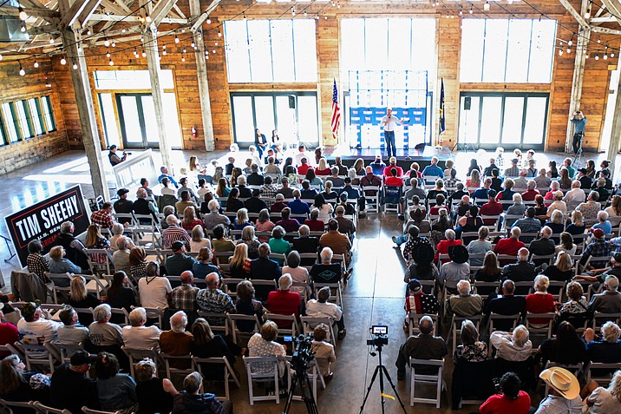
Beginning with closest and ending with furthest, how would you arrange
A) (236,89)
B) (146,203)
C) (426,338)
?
(426,338), (146,203), (236,89)

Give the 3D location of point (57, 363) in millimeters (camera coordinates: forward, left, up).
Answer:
(6379, 2847, -1788)

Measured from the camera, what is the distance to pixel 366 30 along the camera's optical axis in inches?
745

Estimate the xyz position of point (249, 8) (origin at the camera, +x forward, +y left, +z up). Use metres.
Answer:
(19.41, 2.13, 7.17)

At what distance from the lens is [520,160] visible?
1602 cm

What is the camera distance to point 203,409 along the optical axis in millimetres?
4843

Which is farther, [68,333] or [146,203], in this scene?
[146,203]

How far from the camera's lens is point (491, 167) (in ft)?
39.3

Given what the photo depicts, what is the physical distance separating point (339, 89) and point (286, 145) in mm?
2973

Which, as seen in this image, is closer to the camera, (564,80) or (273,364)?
(273,364)

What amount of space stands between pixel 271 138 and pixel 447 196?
916 cm

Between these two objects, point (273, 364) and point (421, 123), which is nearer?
point (273, 364)

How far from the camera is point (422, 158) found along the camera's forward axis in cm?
1581

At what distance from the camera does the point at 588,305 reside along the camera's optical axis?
20.3ft

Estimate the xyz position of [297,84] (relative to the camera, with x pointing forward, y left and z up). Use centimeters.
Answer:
(2000, 41, 461)

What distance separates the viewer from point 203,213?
11700 millimetres

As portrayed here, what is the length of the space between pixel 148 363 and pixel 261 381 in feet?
5.38

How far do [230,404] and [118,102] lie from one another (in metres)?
18.6

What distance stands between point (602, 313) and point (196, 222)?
6.79m

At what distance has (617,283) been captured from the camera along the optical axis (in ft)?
19.5

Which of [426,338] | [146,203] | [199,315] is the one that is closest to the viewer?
[426,338]

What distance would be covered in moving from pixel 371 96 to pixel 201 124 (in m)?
6.69

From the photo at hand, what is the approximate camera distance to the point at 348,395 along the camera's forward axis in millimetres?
6117
